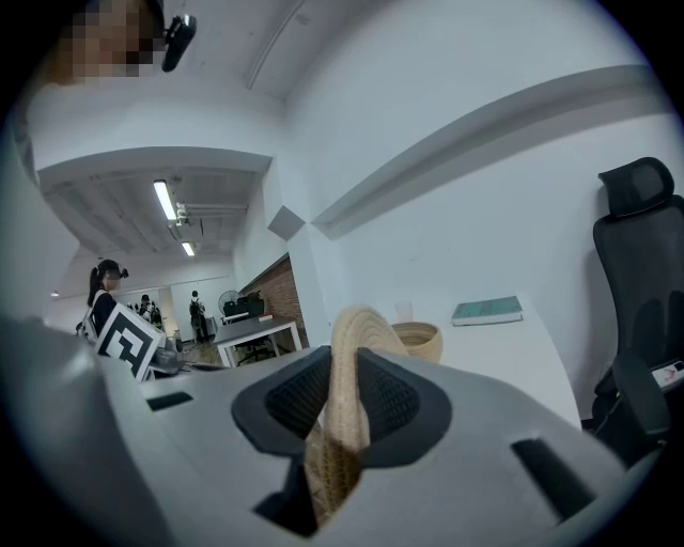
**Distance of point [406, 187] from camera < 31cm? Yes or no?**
no

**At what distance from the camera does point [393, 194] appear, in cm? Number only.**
78.2

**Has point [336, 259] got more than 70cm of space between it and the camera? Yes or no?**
yes

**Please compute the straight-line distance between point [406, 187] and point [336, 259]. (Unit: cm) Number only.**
67.4

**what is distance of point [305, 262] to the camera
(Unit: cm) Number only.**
118.0

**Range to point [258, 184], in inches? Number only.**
87.5

